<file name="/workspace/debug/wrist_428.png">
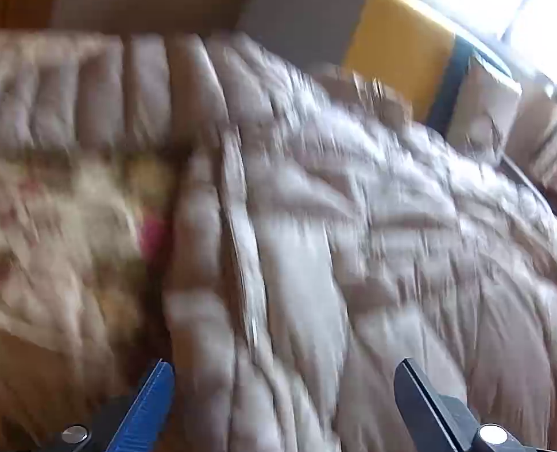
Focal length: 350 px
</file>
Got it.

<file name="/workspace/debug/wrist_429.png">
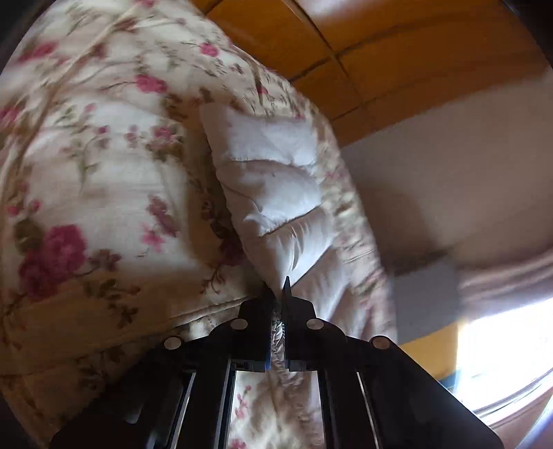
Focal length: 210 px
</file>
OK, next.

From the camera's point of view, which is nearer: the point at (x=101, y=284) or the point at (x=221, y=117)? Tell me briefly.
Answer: Going with the point at (x=101, y=284).
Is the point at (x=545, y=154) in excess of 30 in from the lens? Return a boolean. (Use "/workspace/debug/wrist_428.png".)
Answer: true
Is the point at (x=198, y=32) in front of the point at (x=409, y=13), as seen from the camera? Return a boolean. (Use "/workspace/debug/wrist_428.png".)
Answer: false
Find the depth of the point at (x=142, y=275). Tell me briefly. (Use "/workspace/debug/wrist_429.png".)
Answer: Approximately 3.3 in.
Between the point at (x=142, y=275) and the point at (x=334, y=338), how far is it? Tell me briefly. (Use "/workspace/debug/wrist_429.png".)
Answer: Roughly 3.5 in in a straight line.
